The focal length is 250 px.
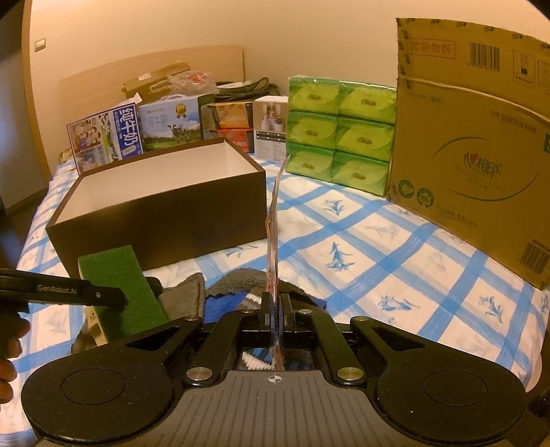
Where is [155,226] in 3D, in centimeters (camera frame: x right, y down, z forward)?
(-16.7, -1.6, 33.2)

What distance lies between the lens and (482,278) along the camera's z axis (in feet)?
1.027

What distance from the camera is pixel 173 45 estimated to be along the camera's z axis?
128.4cm

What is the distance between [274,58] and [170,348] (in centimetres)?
175.5

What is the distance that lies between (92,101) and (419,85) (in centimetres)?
169.2

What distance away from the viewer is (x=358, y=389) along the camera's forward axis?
0.052 metres

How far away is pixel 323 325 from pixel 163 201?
0.298 m

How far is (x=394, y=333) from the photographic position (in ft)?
0.252

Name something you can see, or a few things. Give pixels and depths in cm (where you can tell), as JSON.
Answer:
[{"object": "thin printed packet", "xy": [273, 237]}, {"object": "bed", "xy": [361, 241], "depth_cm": 41.0}]

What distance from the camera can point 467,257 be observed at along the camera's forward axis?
0.353 metres

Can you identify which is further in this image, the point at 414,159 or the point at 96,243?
the point at 414,159

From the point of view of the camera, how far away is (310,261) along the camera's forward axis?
375 mm

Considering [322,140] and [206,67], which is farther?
[206,67]

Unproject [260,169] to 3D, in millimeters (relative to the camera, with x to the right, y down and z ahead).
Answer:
(-23, -103, 377)

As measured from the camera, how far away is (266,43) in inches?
53.04

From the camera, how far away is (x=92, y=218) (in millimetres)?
282

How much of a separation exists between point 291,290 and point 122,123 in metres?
0.910

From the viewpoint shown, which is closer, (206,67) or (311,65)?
(311,65)
